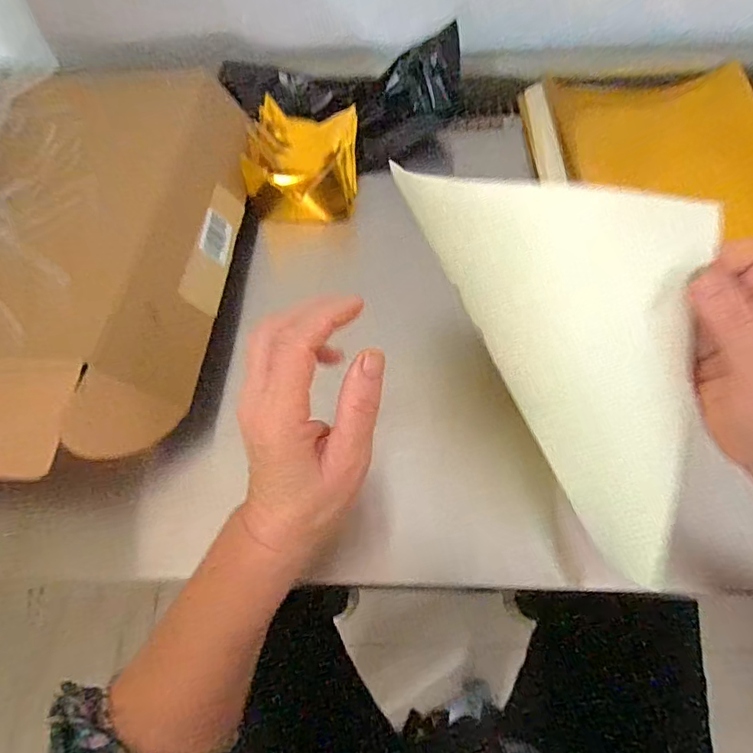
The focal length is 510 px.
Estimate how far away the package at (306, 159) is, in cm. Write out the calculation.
Endpoints: (269, 94), (269, 219)
Real size ≈ 13.4 cm
Apparent size = 219 - 94 = 125 px
Depth = focal length × real size / apparent size = 510 × 13.4 / 125 = 54.7 cm
